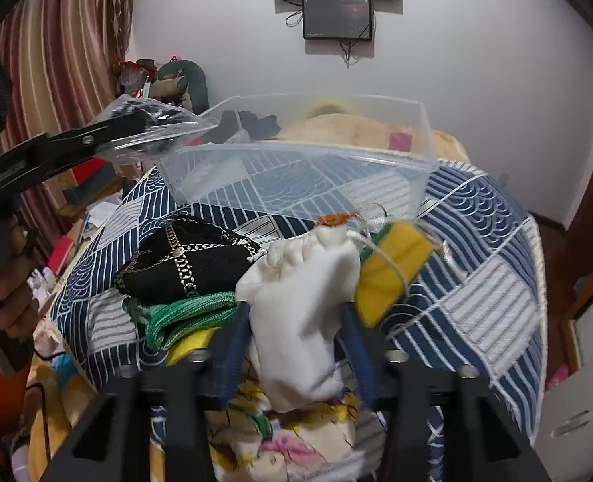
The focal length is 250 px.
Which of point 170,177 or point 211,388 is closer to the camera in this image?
point 211,388

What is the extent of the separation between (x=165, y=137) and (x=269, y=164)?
79 mm

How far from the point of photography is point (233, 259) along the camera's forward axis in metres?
0.15

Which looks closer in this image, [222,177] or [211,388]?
[211,388]

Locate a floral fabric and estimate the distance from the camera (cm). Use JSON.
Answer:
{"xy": [294, 448], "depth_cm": 8.8}

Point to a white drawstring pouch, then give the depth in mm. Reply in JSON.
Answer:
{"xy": [302, 296], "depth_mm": 97}

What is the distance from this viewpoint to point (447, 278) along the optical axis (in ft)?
0.52

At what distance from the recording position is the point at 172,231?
0.556 ft

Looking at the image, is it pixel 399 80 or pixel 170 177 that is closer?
pixel 170 177

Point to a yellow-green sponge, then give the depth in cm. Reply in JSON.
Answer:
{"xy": [394, 268], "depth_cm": 11.9}

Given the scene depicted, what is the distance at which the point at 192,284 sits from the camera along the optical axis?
13.4 centimetres

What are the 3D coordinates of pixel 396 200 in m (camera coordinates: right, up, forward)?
(0.069, 0.029, 0.162)

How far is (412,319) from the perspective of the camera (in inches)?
5.78

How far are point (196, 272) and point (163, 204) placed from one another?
0.19m

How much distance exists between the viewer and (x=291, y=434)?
0.312 feet

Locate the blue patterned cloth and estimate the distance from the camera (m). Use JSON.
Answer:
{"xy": [482, 272], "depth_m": 0.152}

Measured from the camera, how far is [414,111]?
233 millimetres

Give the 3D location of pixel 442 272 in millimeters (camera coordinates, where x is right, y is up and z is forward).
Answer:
(110, -22, 162)

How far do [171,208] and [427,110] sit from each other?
1.55 meters

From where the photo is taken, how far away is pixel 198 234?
0.552ft

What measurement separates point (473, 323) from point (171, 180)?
301 millimetres
